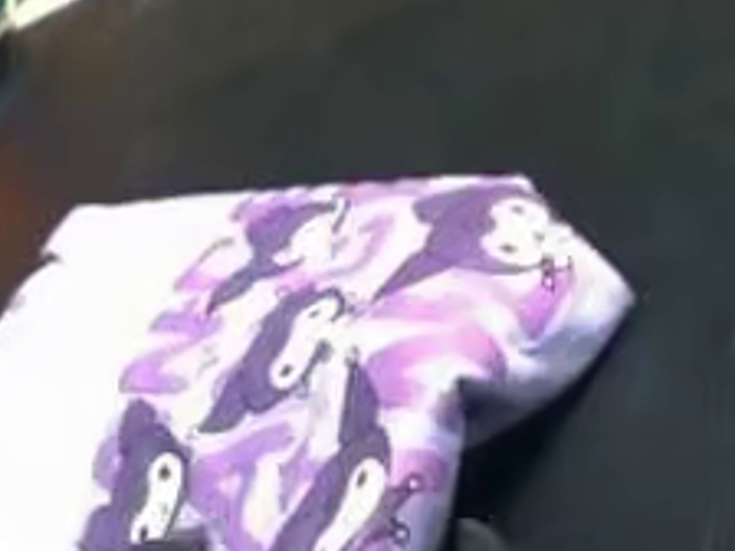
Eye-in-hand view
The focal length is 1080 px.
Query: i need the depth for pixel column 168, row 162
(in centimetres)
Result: About 51.7 cm
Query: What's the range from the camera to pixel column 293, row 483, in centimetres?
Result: About 23.2 cm
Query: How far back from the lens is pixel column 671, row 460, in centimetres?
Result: About 23.9 cm
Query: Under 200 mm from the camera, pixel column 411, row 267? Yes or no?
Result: No
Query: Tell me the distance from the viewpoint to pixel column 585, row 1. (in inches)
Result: About 15.1 in
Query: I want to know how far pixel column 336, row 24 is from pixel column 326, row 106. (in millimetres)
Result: About 65 mm
